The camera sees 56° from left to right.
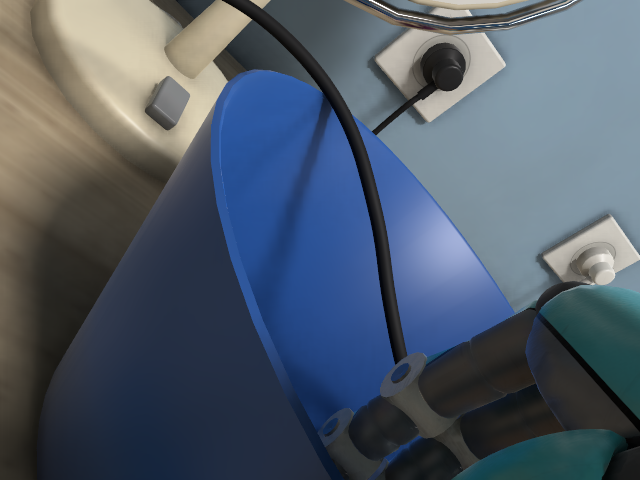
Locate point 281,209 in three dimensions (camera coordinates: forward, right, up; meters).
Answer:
(0.253, -0.016, 0.013)

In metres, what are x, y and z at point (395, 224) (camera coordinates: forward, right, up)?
(0.274, 0.034, 0.007)

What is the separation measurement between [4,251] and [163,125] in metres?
0.116

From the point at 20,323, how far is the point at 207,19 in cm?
19.8

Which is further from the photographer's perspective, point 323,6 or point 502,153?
point 502,153

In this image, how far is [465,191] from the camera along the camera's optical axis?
2.023 ft

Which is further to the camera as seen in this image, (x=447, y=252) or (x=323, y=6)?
(x=323, y=6)

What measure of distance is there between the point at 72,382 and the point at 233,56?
397 mm

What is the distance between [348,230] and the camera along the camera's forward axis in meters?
0.271

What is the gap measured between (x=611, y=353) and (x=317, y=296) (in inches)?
8.61

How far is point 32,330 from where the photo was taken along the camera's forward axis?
0.202 meters

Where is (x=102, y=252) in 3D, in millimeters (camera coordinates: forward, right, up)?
(249, -90, -5)

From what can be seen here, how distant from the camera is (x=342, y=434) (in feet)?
0.342

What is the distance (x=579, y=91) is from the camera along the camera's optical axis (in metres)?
0.553

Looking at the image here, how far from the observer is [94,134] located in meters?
0.291

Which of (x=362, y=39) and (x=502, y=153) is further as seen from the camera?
(x=502, y=153)

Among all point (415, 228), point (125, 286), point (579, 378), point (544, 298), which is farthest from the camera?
point (415, 228)

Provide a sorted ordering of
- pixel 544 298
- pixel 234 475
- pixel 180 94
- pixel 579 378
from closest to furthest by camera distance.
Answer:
pixel 579 378
pixel 544 298
pixel 234 475
pixel 180 94

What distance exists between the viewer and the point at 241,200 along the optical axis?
0.772 feet

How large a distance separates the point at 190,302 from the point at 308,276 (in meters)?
0.160

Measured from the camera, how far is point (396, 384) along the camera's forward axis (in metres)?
0.102

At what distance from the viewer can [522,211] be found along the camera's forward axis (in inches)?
25.12
